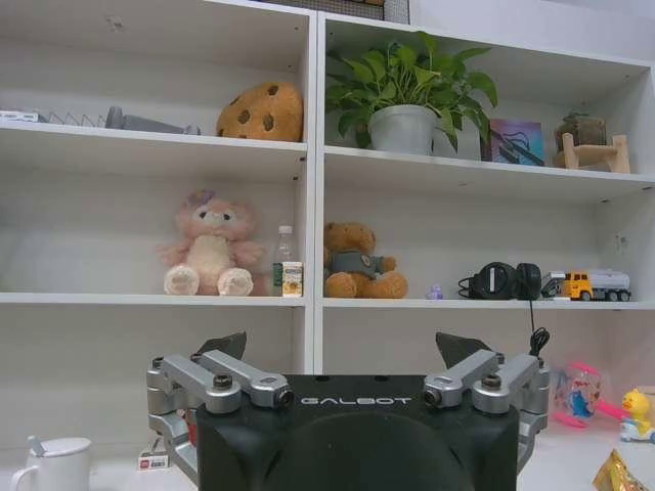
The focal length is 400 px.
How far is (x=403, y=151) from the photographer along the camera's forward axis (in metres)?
0.978

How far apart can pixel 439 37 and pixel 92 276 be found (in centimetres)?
106.0

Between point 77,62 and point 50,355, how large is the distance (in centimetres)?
76.2

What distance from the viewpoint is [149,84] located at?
1089 mm

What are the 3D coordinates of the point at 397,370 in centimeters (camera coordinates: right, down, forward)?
(20.5, 33.7, 110.7)

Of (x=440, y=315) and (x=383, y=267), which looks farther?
(x=440, y=315)

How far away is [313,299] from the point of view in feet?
2.808

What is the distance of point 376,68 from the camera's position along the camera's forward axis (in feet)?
2.917

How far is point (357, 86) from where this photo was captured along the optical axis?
1010mm

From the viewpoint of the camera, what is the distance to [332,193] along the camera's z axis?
1153 millimetres

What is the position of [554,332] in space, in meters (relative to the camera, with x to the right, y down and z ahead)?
(0.719, 0.261, 1.238)

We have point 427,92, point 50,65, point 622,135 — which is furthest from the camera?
point 622,135

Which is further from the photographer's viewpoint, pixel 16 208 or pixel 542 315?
pixel 542 315

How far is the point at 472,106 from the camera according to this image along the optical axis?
3.312ft

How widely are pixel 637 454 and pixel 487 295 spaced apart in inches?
19.40

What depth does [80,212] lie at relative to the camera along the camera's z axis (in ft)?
3.308

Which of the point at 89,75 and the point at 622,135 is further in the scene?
the point at 622,135

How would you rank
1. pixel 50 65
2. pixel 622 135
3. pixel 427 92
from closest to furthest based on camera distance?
1. pixel 427 92
2. pixel 50 65
3. pixel 622 135

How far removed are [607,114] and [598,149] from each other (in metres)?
0.224

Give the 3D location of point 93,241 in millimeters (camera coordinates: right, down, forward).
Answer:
(-580, -19, 1003)

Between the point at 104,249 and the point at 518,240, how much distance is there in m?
1.196

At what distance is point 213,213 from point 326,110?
0.436 metres

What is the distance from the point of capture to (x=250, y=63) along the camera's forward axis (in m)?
1.129
